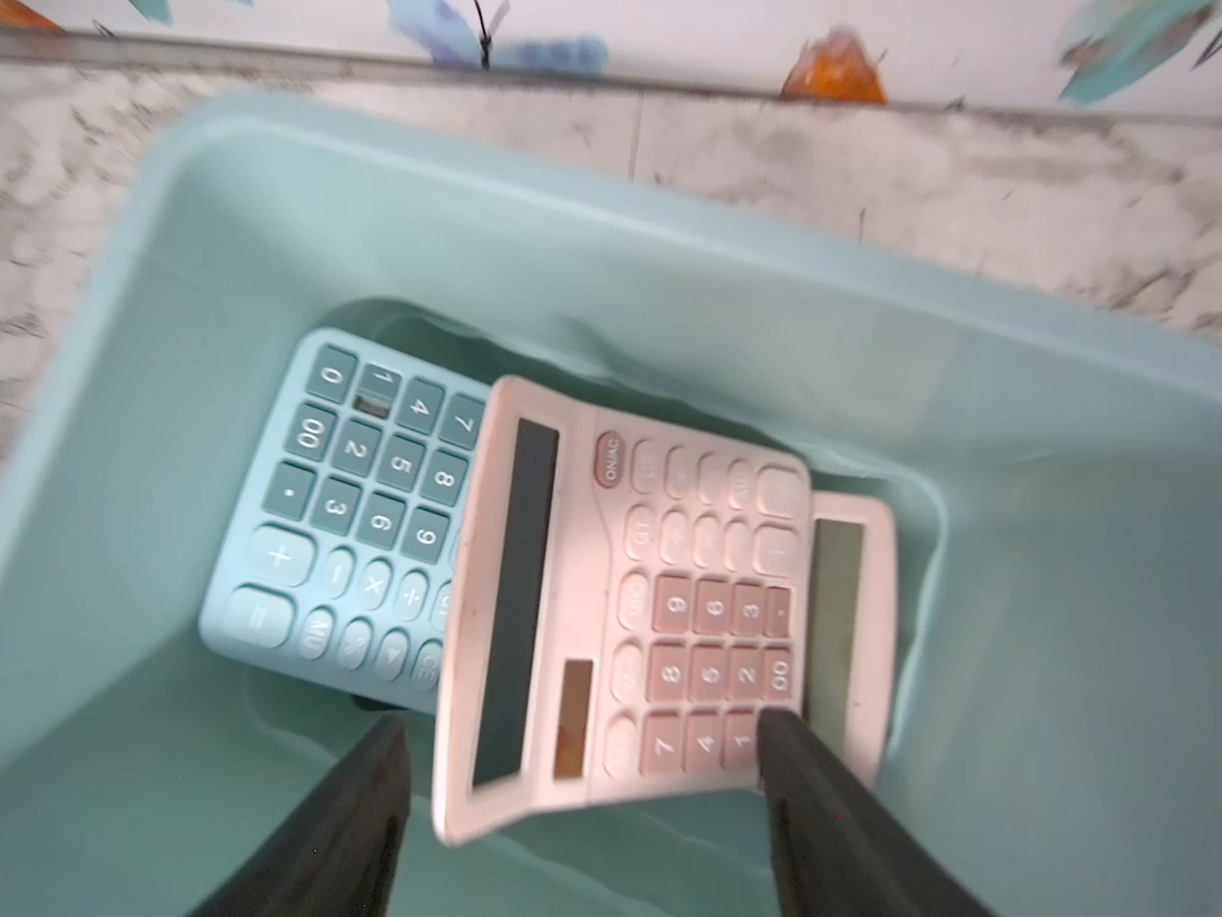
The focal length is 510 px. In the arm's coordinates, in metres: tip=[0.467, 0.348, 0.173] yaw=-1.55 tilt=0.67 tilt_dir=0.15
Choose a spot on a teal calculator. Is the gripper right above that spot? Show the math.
Teal calculator: at (326, 603)
Going straight down, the gripper lands at: (593, 677)
Offset right in the image: about -0.094 m
Offset up in the image: about 0.019 m
Image right, in the arm's axes = (cos(yaw), sin(yaw)) = (cos(-1.55), sin(-1.55)) = (0.021, -1.000)
Image up, in the arm's axes = (-sin(yaw), cos(yaw)) = (1.000, 0.021)
Move = offset right * image right + offset up * image up = -0.094 * (0.021, -1.000) + 0.019 * (1.000, 0.021) = (0.017, 0.094) m
Goal = tip + move = (0.467, 0.348) + (0.017, 0.094) = (0.484, 0.442) m
Distance to move = sqrt(0.017^2 + 0.094^2) = 0.096 m
Lined up (within 0.02 m)? 0.096 >= 0.02, so no
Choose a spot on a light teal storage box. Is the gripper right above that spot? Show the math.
Light teal storage box: at (683, 297)
Going straight down, the gripper lands at: (593, 677)
Offset right in the image: about 0.026 m
Offset up in the image: about 0.097 m
Image right, in the arm's axes = (cos(yaw), sin(yaw)) = (cos(-1.55), sin(-1.55)) = (0.021, -1.000)
Image up, in the arm's axes = (-sin(yaw), cos(yaw)) = (1.000, 0.021)
Move = offset right * image right + offset up * image up = 0.026 * (0.021, -1.000) + 0.097 * (1.000, 0.021) = (0.098, -0.024) m
Goal = tip + move = (0.467, 0.348) + (0.098, -0.024) = (0.565, 0.324) m
Distance to move = sqrt(0.098^2 + (-0.024)^2) = 0.101 m
Lined up (within 0.02 m)? 0.101 >= 0.02, so no
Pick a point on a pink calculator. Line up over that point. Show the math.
Pink calculator: at (641, 533)
Going straight down, the gripper lands at: (593, 677)
Offset right in the image: about 0.016 m
Offset up in the image: about 0.042 m
Image right, in the arm's axes = (cos(yaw), sin(yaw)) = (cos(-1.55), sin(-1.55)) = (0.021, -1.000)
Image up, in the arm's axes = (-sin(yaw), cos(yaw)) = (1.000, 0.021)
Move = offset right * image right + offset up * image up = 0.016 * (0.021, -1.000) + 0.042 * (1.000, 0.021) = (0.042, -0.015) m
Goal = tip + move = (0.467, 0.348) + (0.042, -0.015) = (0.509, 0.333) m
Distance to move = sqrt(0.042^2 + (-0.015)^2) = 0.045 m
Lined up to begin with (within 0.02 m)? 0.045 >= 0.02, so no
